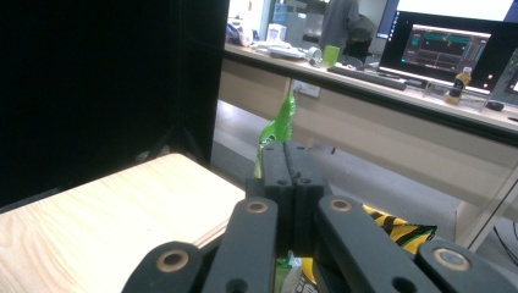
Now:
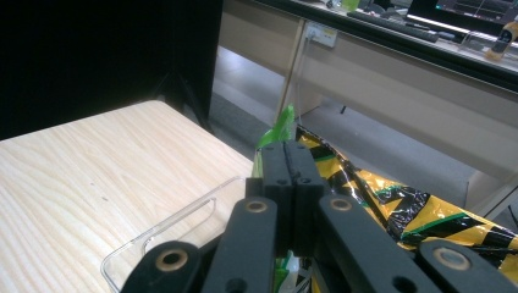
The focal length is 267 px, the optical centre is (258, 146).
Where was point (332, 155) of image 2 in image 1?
hidden
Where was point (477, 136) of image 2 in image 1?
[451, 168]
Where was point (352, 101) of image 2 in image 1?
[340, 143]
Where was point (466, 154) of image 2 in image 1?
[445, 185]
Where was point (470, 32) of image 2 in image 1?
[432, 80]
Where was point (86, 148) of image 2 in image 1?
[129, 193]
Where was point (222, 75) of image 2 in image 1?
[220, 124]
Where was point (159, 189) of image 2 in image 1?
[188, 222]
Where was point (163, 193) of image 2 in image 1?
[191, 224]
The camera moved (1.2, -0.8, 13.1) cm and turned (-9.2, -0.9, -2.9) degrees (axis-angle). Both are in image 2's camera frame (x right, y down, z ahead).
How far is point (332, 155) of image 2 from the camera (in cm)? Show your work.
In image 1: hidden, so can't triangulate
Estimated depth: about 16.5 cm
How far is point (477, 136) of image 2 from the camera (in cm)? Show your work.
In image 1: (451, 168)
Lens distortion: small
Corrected for the turn = (451, 168) rotated by (9.2, 0.9, 2.9) degrees = (457, 135)
Shift in x = 457 - 477 = -20 px
Pixels from centre = 457 - 258 = 199 px
Depth = (focal length * move right - pixels from centre * move ahead) / shift = (267 * 1.2 - 199 * 13.1) / (-20) = (320.4 - 2606.9) / (-20) = -2286.5 / (-20) = 114.3 cm
